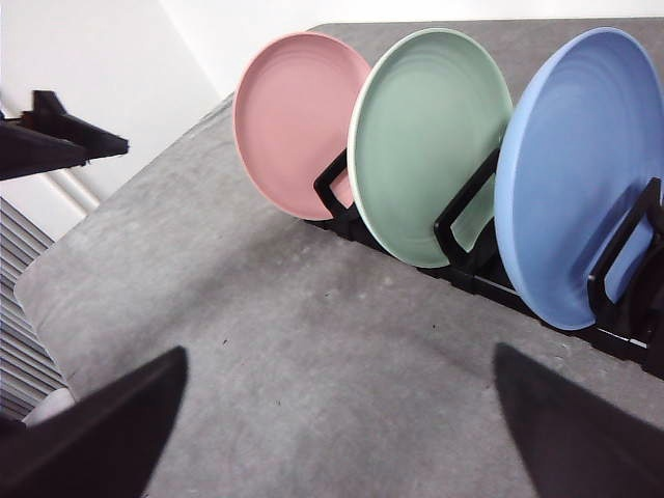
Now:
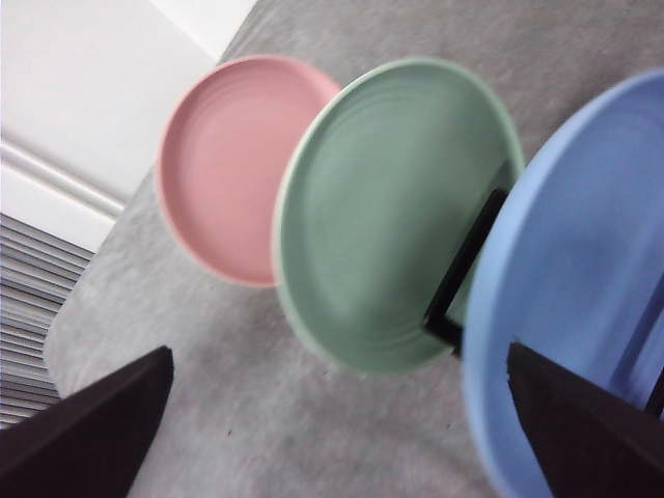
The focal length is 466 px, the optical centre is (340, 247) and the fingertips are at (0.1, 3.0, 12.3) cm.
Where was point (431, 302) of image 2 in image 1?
[443, 211]
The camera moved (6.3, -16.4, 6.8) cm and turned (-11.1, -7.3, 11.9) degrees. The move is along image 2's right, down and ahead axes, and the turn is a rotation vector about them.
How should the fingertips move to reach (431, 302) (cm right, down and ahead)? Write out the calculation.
Match in image 1: (443, 211)
Lens distortion: small
Without the rotation = (443, 211) rotated by (11.1, 7.3, -11.9) degrees = (492, 86)
Shift in y = 86 − 302 = -216 px
Pixels from centre = 86 − 247 = -161 px
Depth = (focal length × move down − pixels from centre × move ahead) ÷ shift = (466 × (-16.4) − (-161) × 6.8) ÷ (-216) = (-7642.4 − (-1094.8)) ÷ (-216) = -6547.6 ÷ (-216) = 30.3 cm
Right of the camera = (x − centre x) × depth ÷ focal length = (431 − 340) × 30.3 ÷ 466 = 5.9 cm
Down from the camera = (y − centre y) × depth ÷ focal length = (302 − 247) × 30.3 ÷ 466 = 3.6 cm
Offset = (right, down, depth) − fingertips = (5.9, 3.6, 30.3) − (0.1, 3.0, 12.3) = (5.8, 0.6, 18.0) cm
If I closed now, would that point be between the fingertips? no
